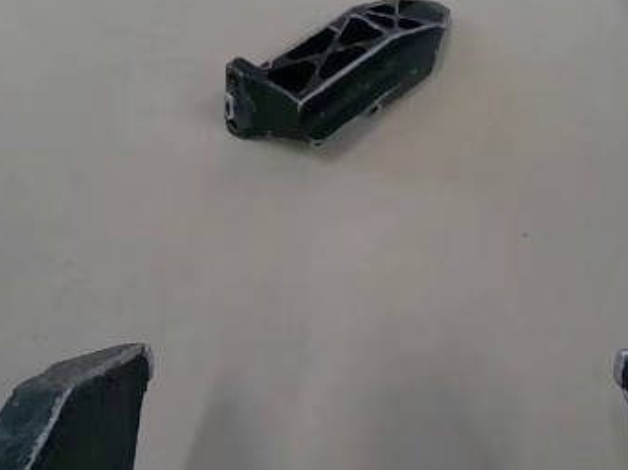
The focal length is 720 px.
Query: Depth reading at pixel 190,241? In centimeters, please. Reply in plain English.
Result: Seen from the camera, pixel 190,241 lies at a depth of 15 centimetres.
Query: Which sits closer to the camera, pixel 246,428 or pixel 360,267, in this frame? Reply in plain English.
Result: Between pixel 246,428 and pixel 360,267, the one more in the foreground is pixel 246,428.
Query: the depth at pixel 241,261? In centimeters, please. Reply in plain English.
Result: The picture puts pixel 241,261 at a depth of 14 centimetres.
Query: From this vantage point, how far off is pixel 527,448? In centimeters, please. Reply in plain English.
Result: The picture puts pixel 527,448 at a depth of 12 centimetres.
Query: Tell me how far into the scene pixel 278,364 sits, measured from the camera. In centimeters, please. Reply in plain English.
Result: Judging by eye, pixel 278,364 is 13 centimetres from the camera.
